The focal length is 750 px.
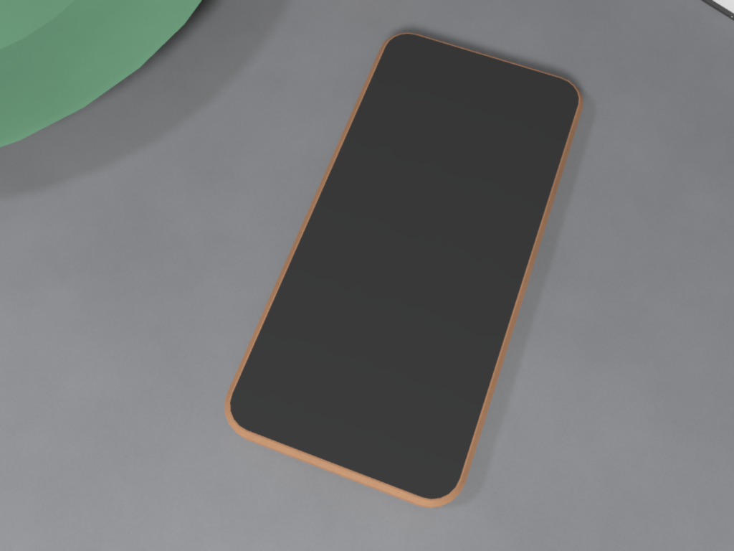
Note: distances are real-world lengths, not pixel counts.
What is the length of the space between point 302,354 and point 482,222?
0.07 meters

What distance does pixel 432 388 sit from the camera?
224mm

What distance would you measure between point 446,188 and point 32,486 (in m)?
0.16

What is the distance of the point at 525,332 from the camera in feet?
0.79

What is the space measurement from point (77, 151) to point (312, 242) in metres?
0.09

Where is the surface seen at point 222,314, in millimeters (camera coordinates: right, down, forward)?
(-47, 13, 242)

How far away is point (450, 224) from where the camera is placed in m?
0.24

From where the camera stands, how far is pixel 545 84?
0.865 feet

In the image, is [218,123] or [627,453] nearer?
[627,453]

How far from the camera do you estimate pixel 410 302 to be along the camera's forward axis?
234 mm

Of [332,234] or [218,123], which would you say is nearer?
[332,234]

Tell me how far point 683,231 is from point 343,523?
148mm

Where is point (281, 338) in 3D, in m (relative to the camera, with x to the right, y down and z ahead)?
(-0.026, 0.019, 0.230)

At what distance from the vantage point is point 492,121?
0.847 ft

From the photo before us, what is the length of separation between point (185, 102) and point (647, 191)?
0.548ft

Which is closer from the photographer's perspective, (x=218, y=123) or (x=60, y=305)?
(x=60, y=305)

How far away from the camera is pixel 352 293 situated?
235mm

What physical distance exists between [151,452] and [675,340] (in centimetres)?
16.8

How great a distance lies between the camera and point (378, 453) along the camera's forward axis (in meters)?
0.22

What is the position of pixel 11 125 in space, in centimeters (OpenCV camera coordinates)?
(-11.6, -4.9, 24.4)

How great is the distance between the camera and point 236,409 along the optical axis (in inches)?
8.74
